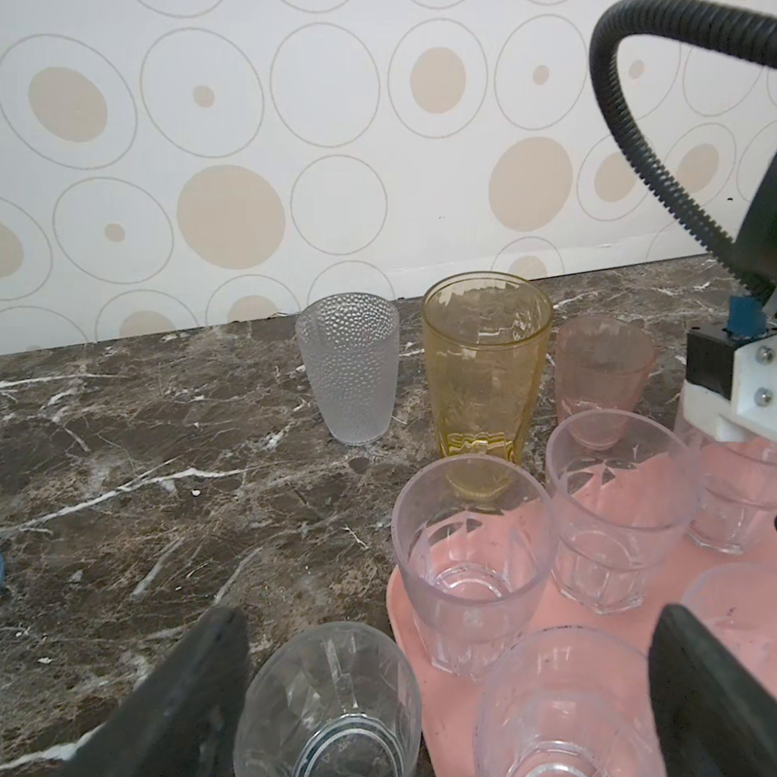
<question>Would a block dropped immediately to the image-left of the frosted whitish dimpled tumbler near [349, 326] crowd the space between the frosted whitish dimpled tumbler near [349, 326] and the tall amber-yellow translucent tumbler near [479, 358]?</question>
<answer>No.</answer>
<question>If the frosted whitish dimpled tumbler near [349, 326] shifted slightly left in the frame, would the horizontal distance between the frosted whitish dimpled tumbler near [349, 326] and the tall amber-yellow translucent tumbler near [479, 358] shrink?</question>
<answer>No.</answer>
